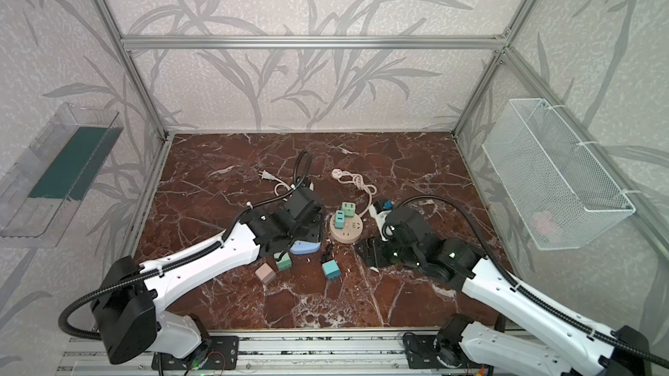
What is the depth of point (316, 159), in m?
1.16
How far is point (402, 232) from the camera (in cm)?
59.3
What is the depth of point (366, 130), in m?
1.27
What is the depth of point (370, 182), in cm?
109.1
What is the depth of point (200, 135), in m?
1.25
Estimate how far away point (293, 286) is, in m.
0.86
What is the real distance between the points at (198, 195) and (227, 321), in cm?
42.2
